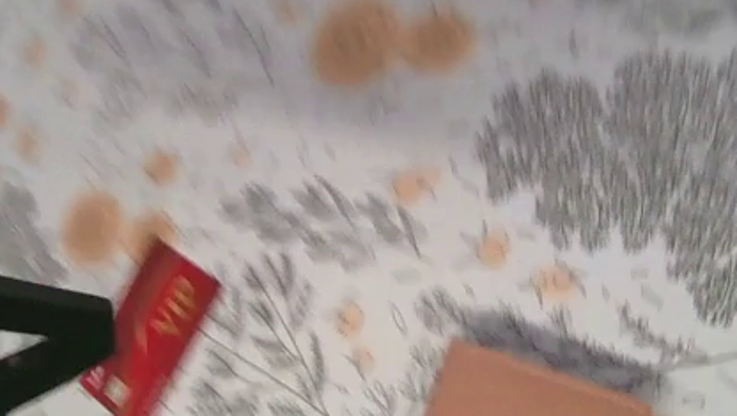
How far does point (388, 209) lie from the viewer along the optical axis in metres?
0.335

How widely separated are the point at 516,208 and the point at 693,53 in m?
0.089

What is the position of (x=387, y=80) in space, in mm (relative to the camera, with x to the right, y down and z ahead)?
(8, -58, 349)

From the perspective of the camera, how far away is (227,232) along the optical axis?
0.366 metres

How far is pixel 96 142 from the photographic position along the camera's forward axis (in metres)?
0.411

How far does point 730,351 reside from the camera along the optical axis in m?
0.274

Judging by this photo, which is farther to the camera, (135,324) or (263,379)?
(135,324)

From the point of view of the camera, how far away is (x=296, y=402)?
1.093ft

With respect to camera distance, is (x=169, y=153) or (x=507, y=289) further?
(x=169, y=153)

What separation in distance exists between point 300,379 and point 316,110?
0.125 meters

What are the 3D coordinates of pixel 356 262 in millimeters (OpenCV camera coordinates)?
(-6, 24, 336)

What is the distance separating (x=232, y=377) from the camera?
0.348 m

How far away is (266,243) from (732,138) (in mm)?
199

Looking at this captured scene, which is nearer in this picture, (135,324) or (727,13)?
(727,13)

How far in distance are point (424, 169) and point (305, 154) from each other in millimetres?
60

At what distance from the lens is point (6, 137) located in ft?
1.445

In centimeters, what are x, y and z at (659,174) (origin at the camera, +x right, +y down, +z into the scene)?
(11.0, -1.3, 29.6)

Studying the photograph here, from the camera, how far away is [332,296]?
337 millimetres

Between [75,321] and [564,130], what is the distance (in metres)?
0.211

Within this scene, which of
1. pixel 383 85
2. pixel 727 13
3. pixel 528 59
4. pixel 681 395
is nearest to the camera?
pixel 681 395

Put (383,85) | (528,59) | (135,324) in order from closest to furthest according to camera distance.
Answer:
(528,59) < (383,85) < (135,324)

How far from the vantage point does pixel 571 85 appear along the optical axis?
1.036ft

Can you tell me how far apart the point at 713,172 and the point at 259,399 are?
20.9 cm
